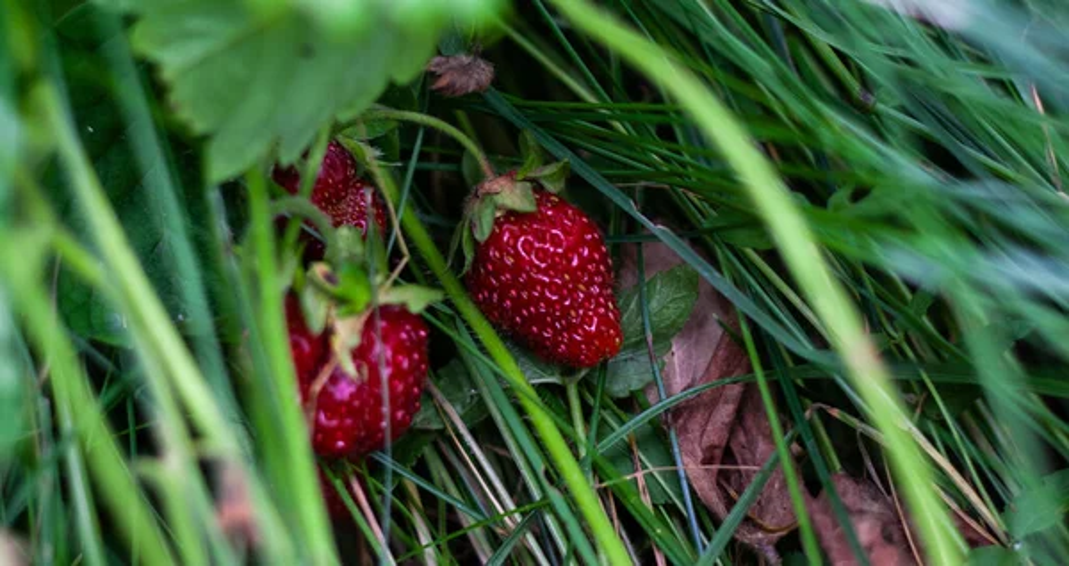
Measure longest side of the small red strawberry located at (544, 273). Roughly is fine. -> In real life, the small red strawberry located at (544, 273) is about 32 mm long.
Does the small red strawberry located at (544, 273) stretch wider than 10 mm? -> yes
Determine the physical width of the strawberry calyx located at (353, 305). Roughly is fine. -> In reality, the strawberry calyx located at (353, 305) is 19 mm wide.
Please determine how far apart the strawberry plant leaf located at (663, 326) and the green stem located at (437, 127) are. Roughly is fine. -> The strawberry plant leaf located at (663, 326) and the green stem located at (437, 127) are 50 mm apart.
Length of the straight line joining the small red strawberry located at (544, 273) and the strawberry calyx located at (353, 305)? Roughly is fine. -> The real-world distance between the small red strawberry located at (544, 273) and the strawberry calyx located at (353, 305) is approximately 38 mm.
